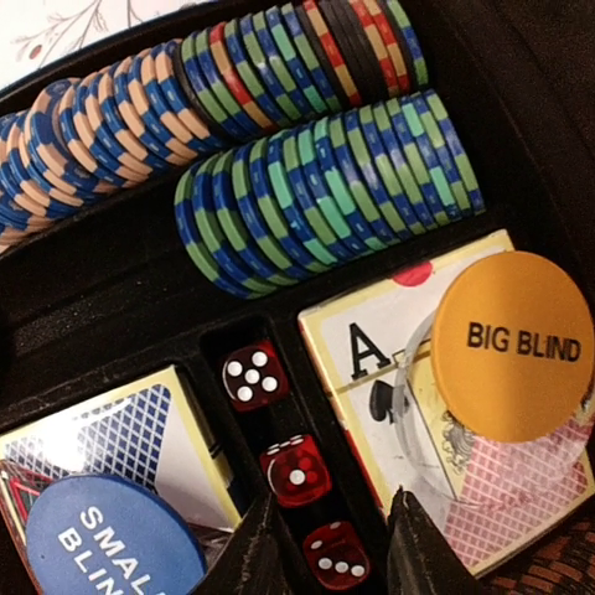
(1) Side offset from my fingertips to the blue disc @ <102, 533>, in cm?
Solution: 5 centimetres left.
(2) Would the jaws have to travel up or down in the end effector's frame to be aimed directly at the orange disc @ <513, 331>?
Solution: Up.
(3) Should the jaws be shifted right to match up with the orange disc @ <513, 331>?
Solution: Yep.
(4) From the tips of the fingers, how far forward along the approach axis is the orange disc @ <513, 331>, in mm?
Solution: 21 millimetres.
